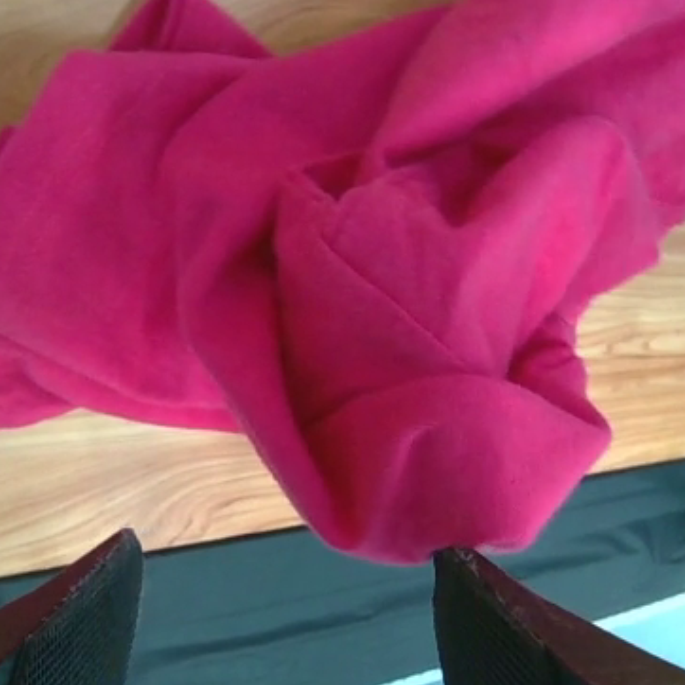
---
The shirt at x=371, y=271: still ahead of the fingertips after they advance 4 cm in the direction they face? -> Yep.
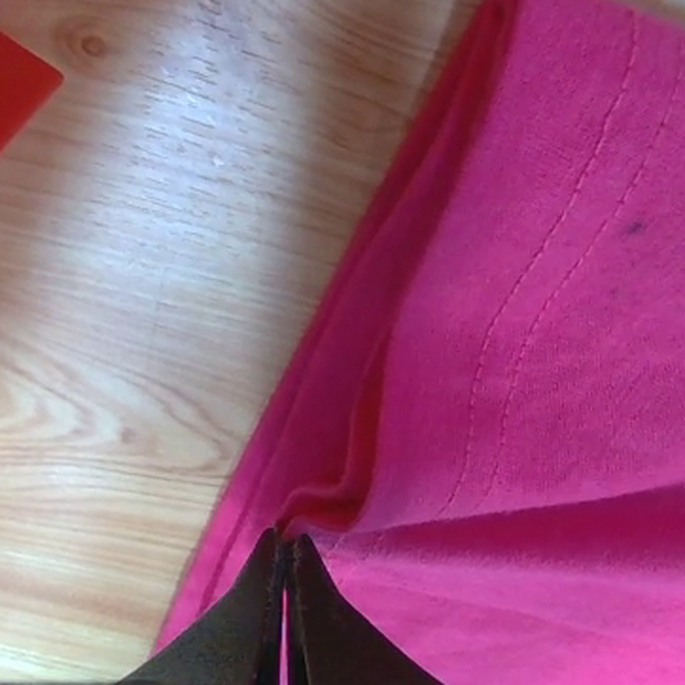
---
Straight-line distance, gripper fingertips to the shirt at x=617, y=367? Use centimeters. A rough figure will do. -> ~7 cm.
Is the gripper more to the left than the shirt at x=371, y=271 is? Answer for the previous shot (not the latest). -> Yep.
